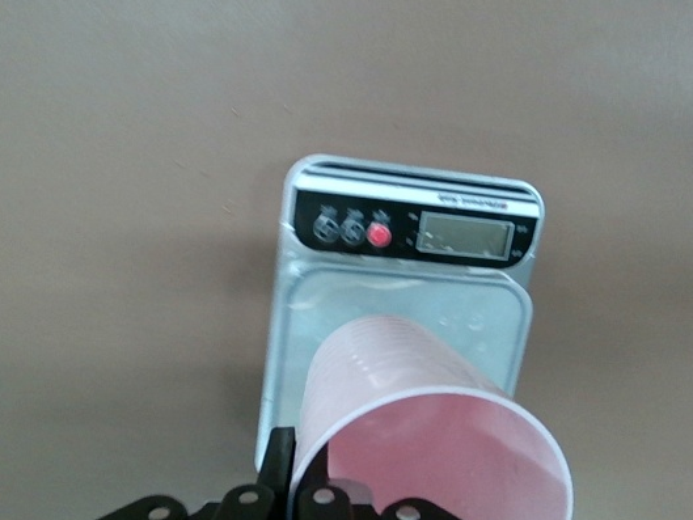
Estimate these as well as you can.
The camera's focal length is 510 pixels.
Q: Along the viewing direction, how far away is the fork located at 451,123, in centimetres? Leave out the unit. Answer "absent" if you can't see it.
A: absent
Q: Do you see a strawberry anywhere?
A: Nope.
